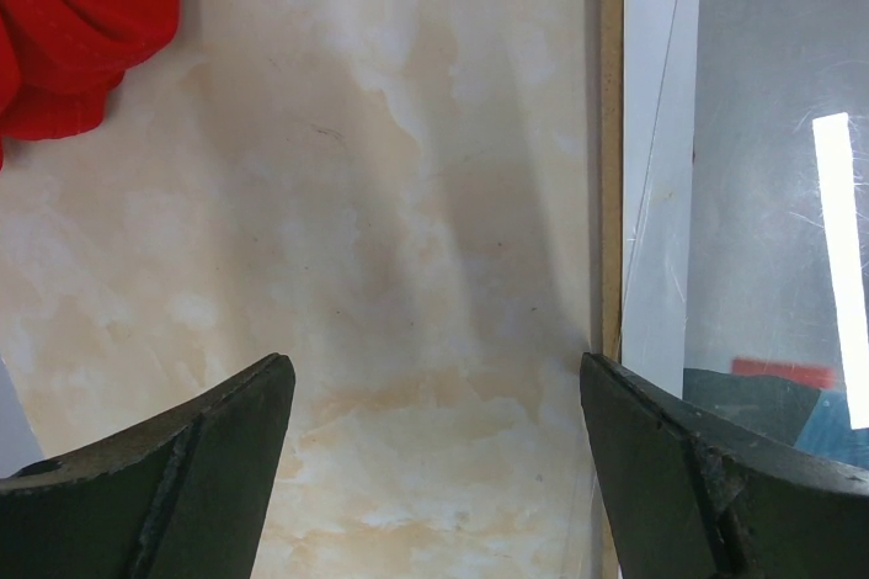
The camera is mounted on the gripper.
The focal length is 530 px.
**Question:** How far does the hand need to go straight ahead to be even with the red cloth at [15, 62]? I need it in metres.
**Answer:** 0.03 m

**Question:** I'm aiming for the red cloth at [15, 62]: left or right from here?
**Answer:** left

